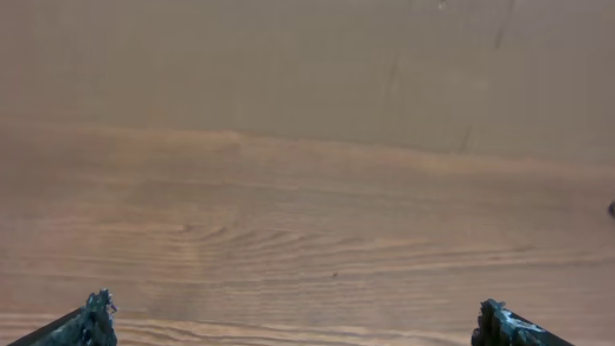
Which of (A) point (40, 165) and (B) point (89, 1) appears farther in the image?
(B) point (89, 1)

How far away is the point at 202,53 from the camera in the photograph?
1.865 ft

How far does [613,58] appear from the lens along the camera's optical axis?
594 mm

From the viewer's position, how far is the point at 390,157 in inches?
23.58

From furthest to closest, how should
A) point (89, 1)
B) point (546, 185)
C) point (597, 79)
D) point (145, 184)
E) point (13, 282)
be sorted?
point (597, 79) → point (546, 185) → point (89, 1) → point (145, 184) → point (13, 282)

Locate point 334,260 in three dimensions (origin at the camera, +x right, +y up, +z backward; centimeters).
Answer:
(2.6, -8.5, -37.2)

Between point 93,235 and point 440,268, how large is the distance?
34.1 centimetres

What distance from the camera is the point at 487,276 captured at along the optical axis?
0.374 meters

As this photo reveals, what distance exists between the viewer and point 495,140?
2.122 ft

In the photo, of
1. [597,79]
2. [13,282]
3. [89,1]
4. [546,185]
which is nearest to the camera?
[13,282]

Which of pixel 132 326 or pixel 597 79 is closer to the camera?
pixel 132 326

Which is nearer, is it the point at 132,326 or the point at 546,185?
the point at 132,326

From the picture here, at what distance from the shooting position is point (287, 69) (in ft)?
1.912

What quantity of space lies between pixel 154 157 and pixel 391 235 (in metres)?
0.329

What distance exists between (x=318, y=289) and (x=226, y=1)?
1.364ft

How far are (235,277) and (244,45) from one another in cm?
36.1

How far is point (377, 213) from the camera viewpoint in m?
0.454

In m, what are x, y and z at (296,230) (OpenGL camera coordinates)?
(-0.012, -0.061, -0.408)

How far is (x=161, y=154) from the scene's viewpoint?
0.529 metres

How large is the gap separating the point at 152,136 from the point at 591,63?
677 mm

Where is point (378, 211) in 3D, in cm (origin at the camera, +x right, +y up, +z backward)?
(8.4, -4.6, -45.9)

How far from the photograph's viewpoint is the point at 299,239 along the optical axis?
0.394 m

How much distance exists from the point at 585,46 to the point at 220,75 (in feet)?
1.795
